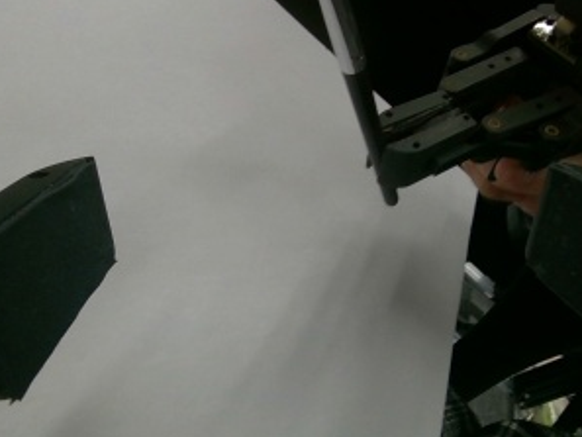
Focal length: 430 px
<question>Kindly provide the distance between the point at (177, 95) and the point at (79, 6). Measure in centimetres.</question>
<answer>9.2 centimetres.</answer>
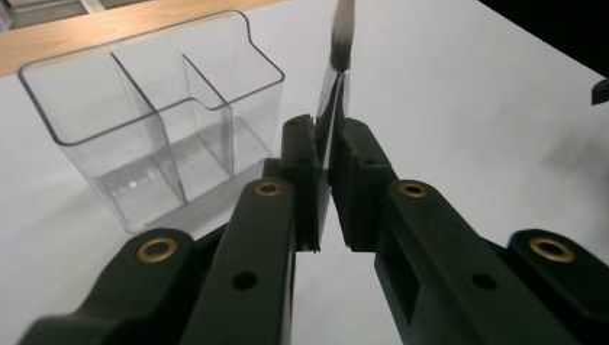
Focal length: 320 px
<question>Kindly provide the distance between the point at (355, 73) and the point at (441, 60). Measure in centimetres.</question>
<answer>12.8 centimetres.</answer>
